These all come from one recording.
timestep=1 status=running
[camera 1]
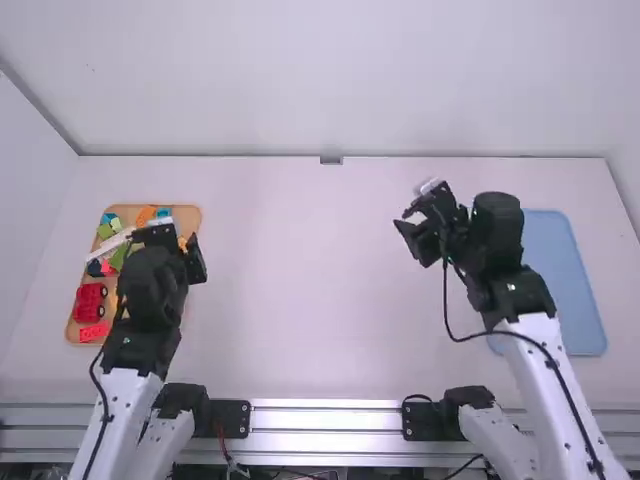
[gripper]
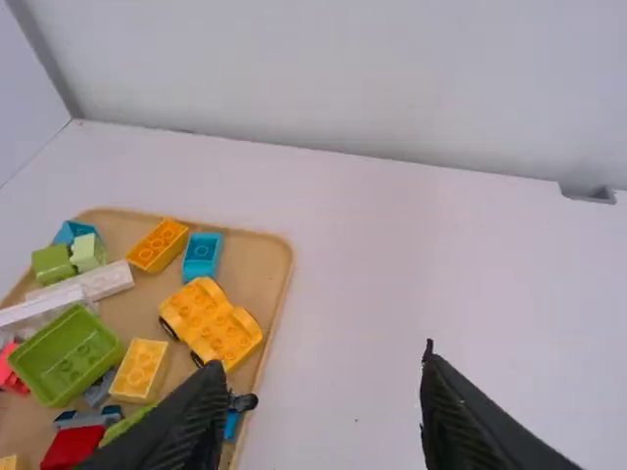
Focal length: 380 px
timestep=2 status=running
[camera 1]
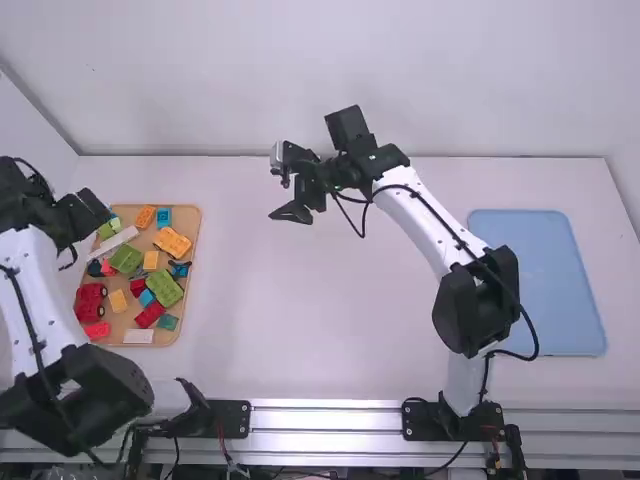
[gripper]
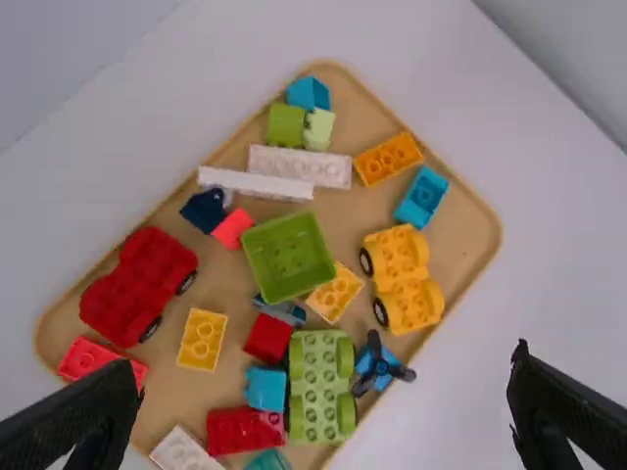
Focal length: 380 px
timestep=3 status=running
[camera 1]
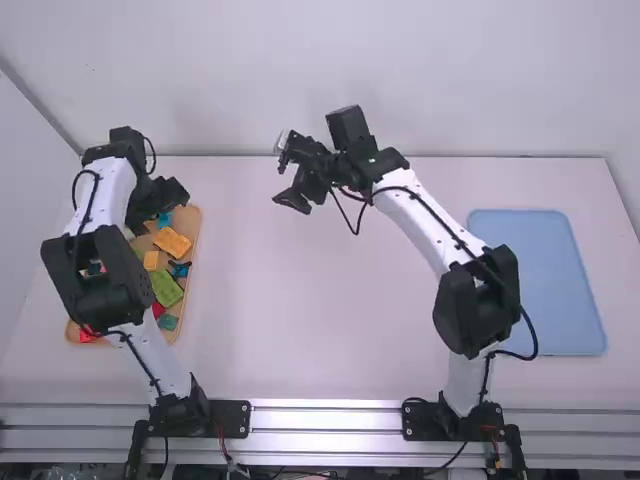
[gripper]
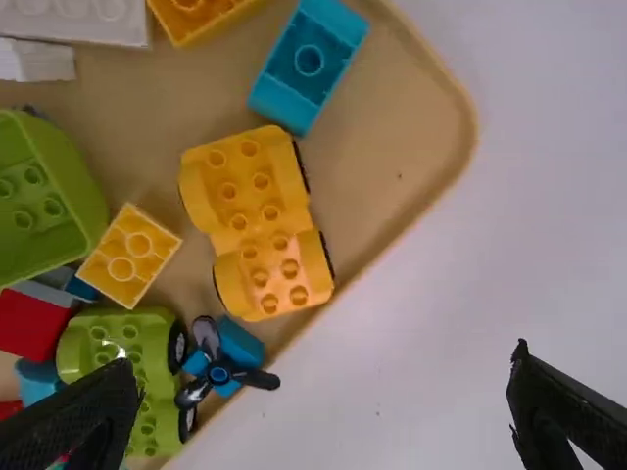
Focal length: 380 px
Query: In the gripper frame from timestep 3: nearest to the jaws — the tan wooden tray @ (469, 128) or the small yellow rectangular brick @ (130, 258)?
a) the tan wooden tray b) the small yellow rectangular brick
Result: b
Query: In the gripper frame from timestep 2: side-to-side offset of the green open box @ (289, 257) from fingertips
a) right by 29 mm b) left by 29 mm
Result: b
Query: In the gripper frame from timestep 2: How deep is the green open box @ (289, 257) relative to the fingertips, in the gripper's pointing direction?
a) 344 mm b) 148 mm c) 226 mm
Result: c
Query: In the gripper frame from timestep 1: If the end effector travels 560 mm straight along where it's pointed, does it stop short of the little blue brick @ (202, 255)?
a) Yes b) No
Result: b
